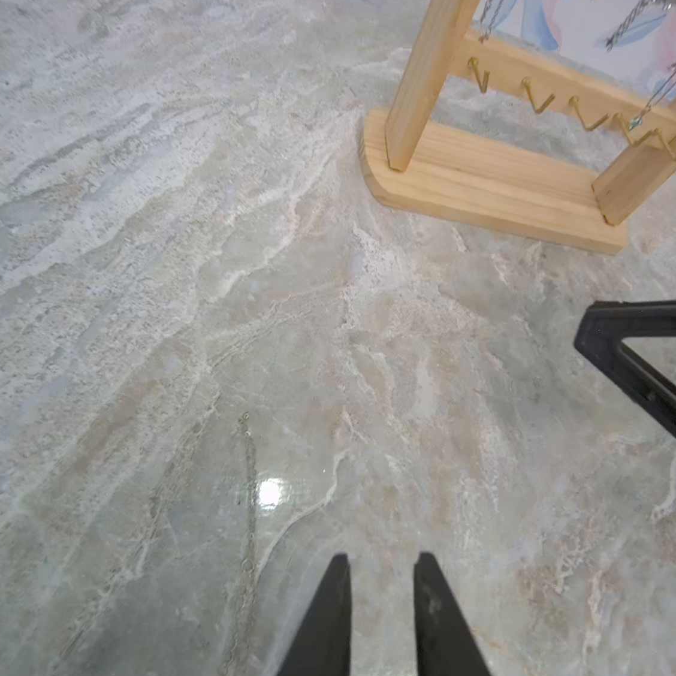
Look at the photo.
Query: am i left of the gold hook near x=575, y=97
(yes/no)
Result: Yes.
Query: Is the gold hook near x=575, y=97 higher or lower than the gripper's aim point in the wrist camera, and by what distance? (in mm)
Result: up: 102
Query: Along the approach vector, what's the offset from the TCP to the gold hook near x=575, y=97? (in mm) Number only.
Result: 252
